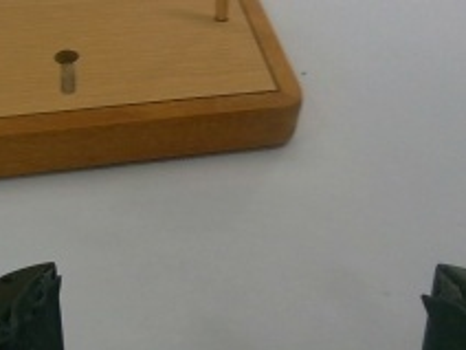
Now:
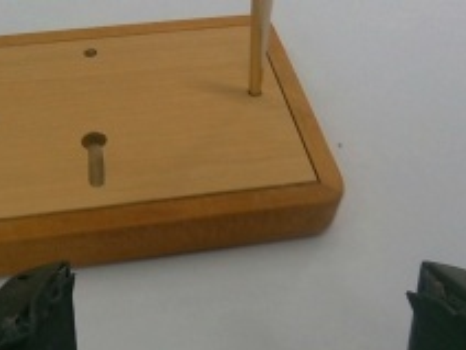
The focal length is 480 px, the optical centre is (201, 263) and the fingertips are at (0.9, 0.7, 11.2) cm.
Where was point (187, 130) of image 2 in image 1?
[156, 49]
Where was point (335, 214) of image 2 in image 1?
[296, 126]
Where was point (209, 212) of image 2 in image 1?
[175, 114]
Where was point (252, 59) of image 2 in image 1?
out of view
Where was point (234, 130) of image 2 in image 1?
[200, 49]
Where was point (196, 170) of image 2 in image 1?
[163, 81]
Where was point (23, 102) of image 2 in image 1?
out of view
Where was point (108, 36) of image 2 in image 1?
out of view
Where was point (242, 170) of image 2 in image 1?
[207, 81]
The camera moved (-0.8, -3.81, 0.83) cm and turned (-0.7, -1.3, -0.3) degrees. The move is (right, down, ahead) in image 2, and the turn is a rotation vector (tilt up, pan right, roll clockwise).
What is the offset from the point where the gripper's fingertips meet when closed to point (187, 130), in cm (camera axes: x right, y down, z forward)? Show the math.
In image 1: (156, 49)
Lens distortion: small
Without the rotation = (156, 49) rotated by (0.7, 1.3, 0.3) degrees = (168, 42)
Disparity in y = 42 - 130 = -88 px
Pixels from centre = 42 - 263 = -221 px
Depth = (focal length × move down - pixels from centre × move ahead) / disparity = (480 × (-3.81) - (-221) × 0.83) / (-88) = (-1828.8 - (-183.43)) / (-88) = -1645.37 / (-88) = 18.7 cm
Right of the camera = (x - centre x) × depth / focal length = (187 - 201) × 18.7 / 480 = -0.5 cm
Down from the camera = (y - centre y) × depth / focal length = (130 - 263) × 18.7 / 480 = -5.2 cm
From the fingertips = (right, down, depth) - fingertips = (-0.5, -5.2, 18.7) - (0.9, 0.7, 11.2) = (-1.4, -5.9, 7.5) cm
Is that point where the fingertips would close? no
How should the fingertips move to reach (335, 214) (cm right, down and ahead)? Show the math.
In image 1: (296, 126)
Lens distortion: small
Without the rotation = (296, 126) rotated by (0.7, 1.3, 0.3) degrees = (308, 119)
Disparity in y = 119 - 214 = -95 px
Pixels from centre = 119 - 263 = -144 px
Depth = (focal length × move down - pixels from centre × move ahead) / disparity = (480 × (-3.81) - (-144) × 0.83) / (-95) = (-1828.8 - (-119.52)) / (-95) = -1709.28 / (-95) = 18.0 cm
Right of the camera = (x - centre x) × depth / focal length = (335 - 201) × 18.0 / 480 = 5.0 cm
Down from the camera = (y - centre y) × depth / focal length = (214 - 263) × 18.0 / 480 = -1.8 cm
From the fingertips = (right, down, depth) - fingertips = (5.0, -1.8, 18.0) - (0.9, 0.7, 11.2) = (4.1, -2.5, 6.8) cm
Is that point where the fingertips would close? no
